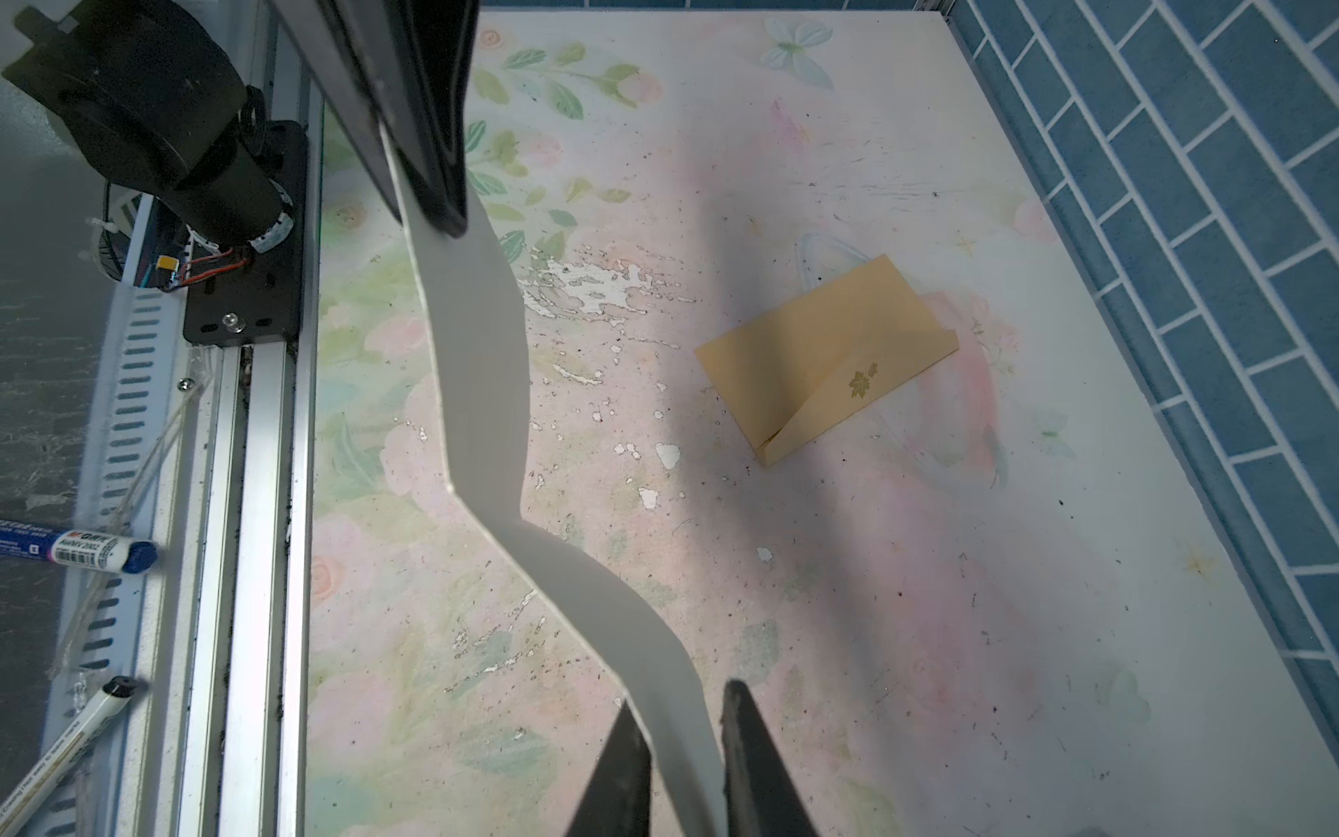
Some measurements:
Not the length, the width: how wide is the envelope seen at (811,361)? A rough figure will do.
11 cm

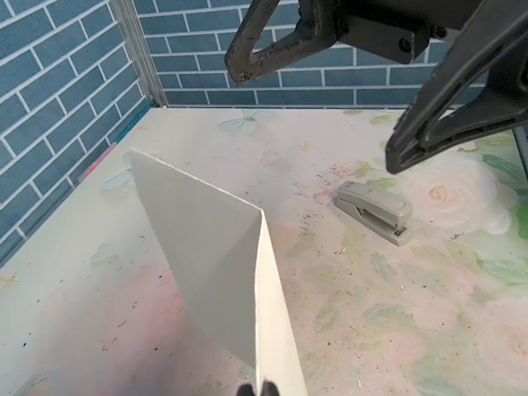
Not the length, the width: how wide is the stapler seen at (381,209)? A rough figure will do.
5 cm

